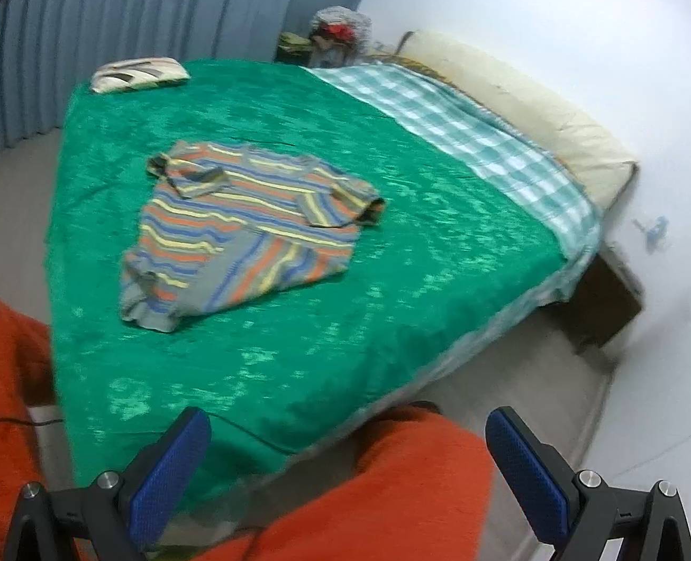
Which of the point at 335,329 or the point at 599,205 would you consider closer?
the point at 335,329

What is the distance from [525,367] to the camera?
1161 mm

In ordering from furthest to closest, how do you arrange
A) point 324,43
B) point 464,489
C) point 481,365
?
point 324,43, point 481,365, point 464,489

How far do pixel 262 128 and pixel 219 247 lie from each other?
504 mm

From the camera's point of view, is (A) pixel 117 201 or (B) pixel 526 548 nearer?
(A) pixel 117 201

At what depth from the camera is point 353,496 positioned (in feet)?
0.92

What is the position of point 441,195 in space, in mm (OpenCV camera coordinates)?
(256, -232, 828)

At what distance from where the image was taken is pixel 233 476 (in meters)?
0.28

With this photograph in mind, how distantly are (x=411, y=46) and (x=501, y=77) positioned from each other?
2.156ft

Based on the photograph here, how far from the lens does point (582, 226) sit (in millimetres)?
1066

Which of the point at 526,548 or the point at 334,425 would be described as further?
the point at 526,548

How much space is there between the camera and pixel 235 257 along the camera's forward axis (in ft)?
1.47

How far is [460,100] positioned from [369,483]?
172.4 cm

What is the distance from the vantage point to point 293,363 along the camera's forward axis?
373mm

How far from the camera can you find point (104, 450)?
0.22 m

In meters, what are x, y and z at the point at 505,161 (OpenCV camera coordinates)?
(0.676, -0.524, 1.199)

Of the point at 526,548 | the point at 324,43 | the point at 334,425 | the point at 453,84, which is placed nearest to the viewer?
the point at 334,425

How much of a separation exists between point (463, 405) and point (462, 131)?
1167 millimetres

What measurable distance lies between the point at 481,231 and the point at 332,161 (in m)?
0.41

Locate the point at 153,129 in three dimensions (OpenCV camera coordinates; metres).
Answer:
(-0.491, -0.404, 0.662)

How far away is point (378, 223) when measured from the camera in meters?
0.62

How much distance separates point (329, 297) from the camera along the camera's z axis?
45.9 centimetres

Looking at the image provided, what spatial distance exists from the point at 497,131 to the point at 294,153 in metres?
1.12
